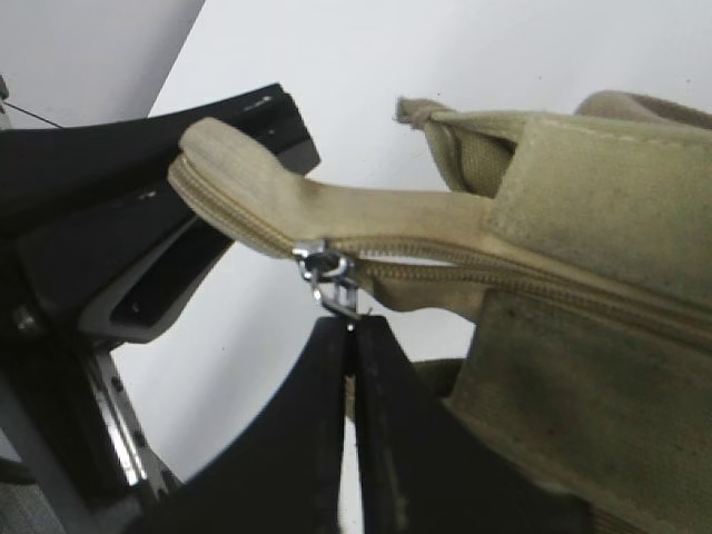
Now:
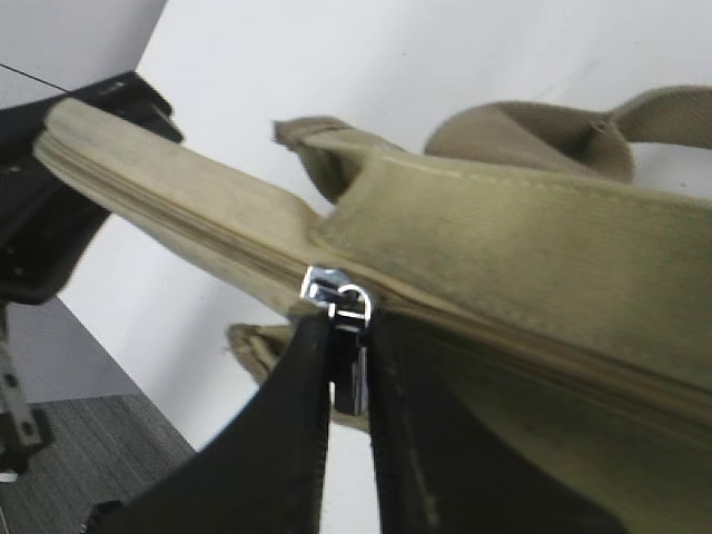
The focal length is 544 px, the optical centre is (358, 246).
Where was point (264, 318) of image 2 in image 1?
hidden
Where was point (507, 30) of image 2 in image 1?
[582, 78]
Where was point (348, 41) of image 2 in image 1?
[406, 91]
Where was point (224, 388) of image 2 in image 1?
hidden
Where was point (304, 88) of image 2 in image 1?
[357, 137]
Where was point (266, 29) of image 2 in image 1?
[315, 80]
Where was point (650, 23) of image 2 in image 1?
out of view
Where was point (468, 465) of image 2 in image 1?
on the gripper
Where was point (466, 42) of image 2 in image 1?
[537, 90]
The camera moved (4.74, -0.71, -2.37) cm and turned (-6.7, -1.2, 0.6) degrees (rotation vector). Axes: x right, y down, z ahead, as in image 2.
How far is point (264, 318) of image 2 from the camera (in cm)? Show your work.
Match in image 1: hidden, so can't triangulate
Depth by eye ~ 41.2 cm
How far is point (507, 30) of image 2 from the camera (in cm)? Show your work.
Match in image 1: (582, 78)
Lens distortion: small
Corrected for the turn = (582, 78) rotated by (6.7, 1.2, -0.6) degrees = (604, 1)
Disparity in x = 604 - 507 = 97 px
Pixels from centre = 604 - 358 = 246 px
Depth = (focal length * move right - pixels from centre * move ahead) / disparity = (544 * 4.74 - 246 * (-2.37)) / 97 = (2578.56 - (-583.02)) / 97 = 3161.58 / 97 = 32.6 cm
